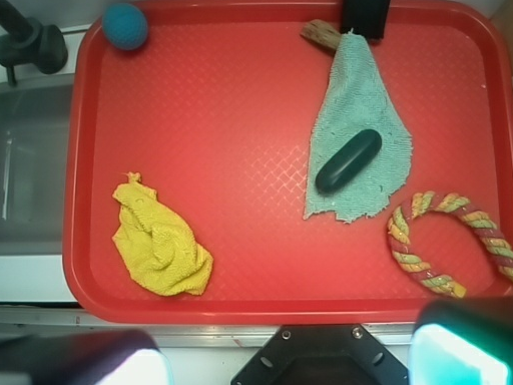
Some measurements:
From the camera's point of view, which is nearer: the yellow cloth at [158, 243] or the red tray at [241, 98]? The nearer one is the yellow cloth.
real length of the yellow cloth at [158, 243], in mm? Maybe 102 mm.
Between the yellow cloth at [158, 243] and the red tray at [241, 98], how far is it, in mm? About 152 mm apart.
